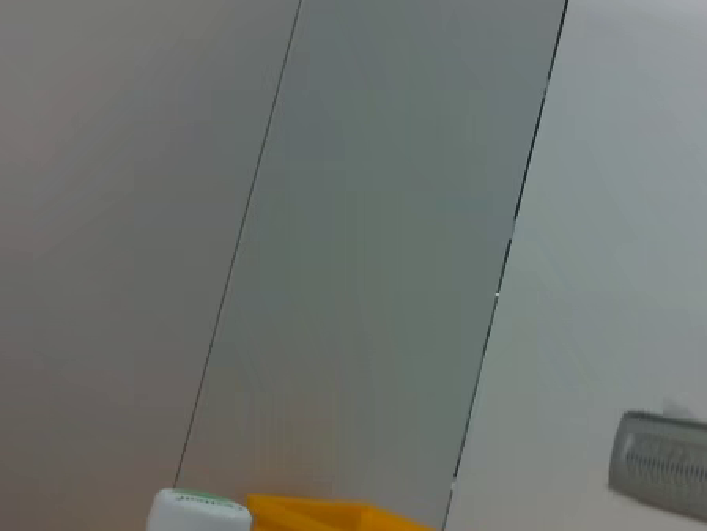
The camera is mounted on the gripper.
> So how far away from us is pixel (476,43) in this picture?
923 millimeters
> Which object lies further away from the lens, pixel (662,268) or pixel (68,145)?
pixel (662,268)
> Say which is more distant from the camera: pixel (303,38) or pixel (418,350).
pixel (418,350)
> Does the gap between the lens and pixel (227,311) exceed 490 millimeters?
yes
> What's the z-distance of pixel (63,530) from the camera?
600 millimeters
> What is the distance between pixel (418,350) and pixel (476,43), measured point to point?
299 millimeters
